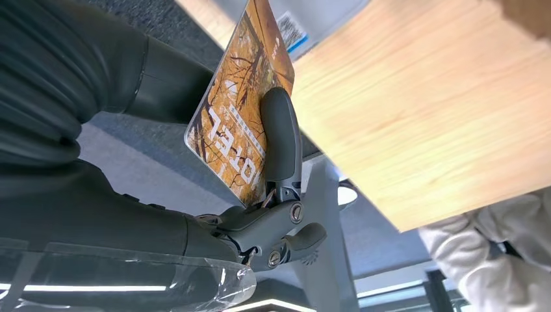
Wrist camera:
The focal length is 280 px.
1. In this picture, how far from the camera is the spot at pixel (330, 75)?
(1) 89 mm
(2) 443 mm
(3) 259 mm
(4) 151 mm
(3)
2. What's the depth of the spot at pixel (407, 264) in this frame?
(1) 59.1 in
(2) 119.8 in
(2)
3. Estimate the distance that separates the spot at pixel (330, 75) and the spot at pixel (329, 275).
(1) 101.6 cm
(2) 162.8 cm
(1)
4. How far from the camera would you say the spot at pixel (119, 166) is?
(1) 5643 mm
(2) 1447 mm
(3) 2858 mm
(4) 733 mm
(2)
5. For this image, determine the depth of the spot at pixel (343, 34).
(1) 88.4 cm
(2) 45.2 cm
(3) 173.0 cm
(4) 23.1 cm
(4)
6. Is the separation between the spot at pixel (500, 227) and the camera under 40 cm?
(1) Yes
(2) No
(2)
